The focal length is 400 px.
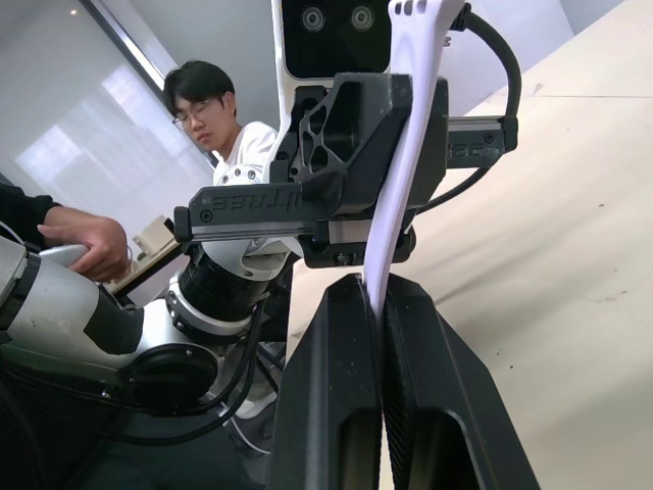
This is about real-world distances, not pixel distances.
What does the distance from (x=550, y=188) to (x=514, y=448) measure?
33.8 centimetres

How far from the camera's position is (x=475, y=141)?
5.36 inches

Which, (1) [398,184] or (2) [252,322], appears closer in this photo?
(1) [398,184]

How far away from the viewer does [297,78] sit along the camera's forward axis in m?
0.157

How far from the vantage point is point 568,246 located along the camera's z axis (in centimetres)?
27.4

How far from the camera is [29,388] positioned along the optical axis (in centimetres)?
28.2

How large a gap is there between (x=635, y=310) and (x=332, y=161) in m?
0.201

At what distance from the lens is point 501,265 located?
30.2 centimetres

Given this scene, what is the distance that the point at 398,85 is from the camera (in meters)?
0.071

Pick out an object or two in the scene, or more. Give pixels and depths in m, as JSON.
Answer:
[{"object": "strap", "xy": [402, 183], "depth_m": 0.075}]

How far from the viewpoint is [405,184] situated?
75 mm

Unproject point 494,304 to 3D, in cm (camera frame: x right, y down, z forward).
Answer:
(11.4, 4.1, 27.5)

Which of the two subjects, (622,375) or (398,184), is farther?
(622,375)

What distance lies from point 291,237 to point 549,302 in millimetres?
185

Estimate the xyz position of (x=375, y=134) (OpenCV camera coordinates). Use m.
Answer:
(0.009, -0.021, 0.075)

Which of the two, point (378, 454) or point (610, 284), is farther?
point (610, 284)

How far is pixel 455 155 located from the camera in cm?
13.7

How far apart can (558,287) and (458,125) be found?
0.165m
